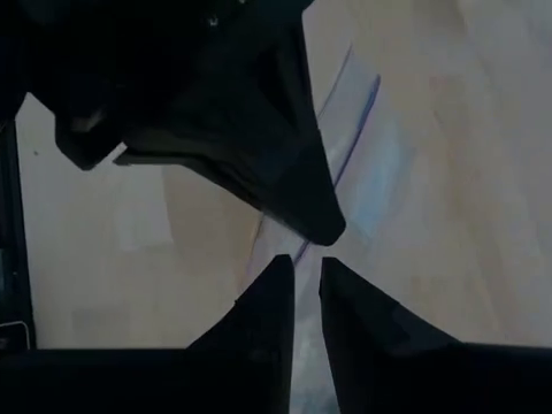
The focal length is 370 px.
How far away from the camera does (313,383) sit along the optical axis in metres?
0.26

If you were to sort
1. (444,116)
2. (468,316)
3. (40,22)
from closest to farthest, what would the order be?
(40,22) < (468,316) < (444,116)

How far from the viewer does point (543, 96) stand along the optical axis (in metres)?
0.28

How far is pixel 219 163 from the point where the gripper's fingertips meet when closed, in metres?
0.04

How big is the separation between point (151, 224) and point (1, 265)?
0.402 feet

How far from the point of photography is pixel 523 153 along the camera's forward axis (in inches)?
10.91

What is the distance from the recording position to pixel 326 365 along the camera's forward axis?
0.857 feet

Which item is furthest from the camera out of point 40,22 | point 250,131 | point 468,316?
point 468,316

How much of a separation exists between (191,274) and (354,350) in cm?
22.3

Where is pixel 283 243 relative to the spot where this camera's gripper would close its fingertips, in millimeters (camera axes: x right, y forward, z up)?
(-2, 167, -8)

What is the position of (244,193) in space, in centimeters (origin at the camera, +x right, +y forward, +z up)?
(-1.1, 13.4, 0.5)

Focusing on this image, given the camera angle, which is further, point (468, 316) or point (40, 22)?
point (468, 316)

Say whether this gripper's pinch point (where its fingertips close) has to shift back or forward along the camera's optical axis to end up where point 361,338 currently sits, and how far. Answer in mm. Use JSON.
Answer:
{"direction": "back", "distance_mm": 45}

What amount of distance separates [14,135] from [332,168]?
0.867 feet

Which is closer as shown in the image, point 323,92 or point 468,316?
point 468,316

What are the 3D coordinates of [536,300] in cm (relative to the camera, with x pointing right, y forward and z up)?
(18.0, 26.0, -6.5)

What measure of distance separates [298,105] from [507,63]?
25.4 cm

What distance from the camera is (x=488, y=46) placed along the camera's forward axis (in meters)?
0.29

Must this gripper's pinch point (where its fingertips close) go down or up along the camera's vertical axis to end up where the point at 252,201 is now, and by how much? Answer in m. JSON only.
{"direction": "up", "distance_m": 0.021}

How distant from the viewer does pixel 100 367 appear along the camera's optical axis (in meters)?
0.03

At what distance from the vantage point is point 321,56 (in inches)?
11.76

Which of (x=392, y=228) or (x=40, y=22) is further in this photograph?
(x=392, y=228)

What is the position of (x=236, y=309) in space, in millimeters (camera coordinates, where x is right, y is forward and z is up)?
(-8, 71, -20)

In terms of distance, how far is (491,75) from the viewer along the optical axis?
288 mm

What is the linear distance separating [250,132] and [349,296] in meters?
0.06

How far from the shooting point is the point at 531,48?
0.29 meters

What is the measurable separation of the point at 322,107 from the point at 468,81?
11.3 cm
